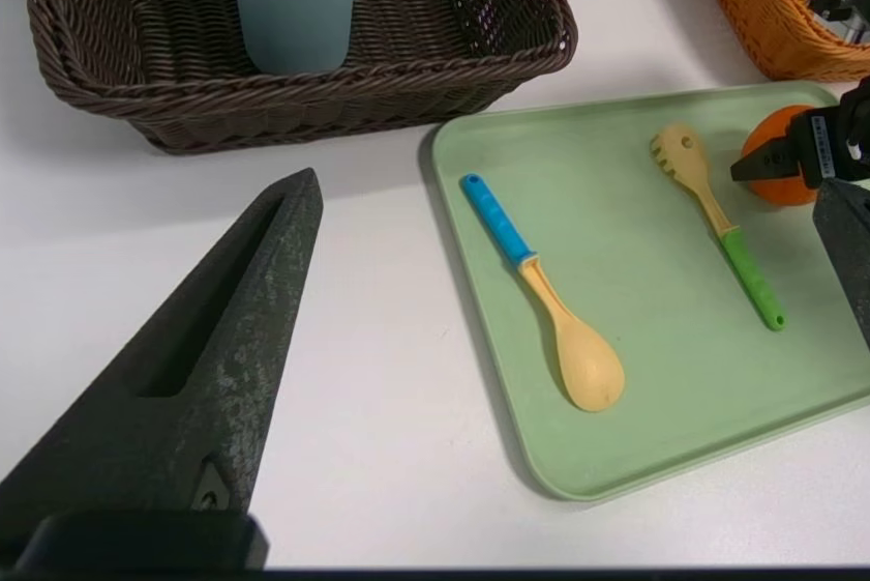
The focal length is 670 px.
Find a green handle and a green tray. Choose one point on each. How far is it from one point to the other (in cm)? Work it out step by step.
Green handle: at (744, 263), depth ≈ 48.2 cm
Green tray: at (735, 382), depth ≈ 44.1 cm
Offset across the image ≈ 7.8 cm
Depth offset = 48.2 - 44.1 = 4.1 cm
Total distance = √(offset across the image² + depth offset²) = √(7.8² + 4.1²) = 8.8 cm
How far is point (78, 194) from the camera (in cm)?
40.0
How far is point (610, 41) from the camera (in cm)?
58.6
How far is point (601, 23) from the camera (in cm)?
59.6
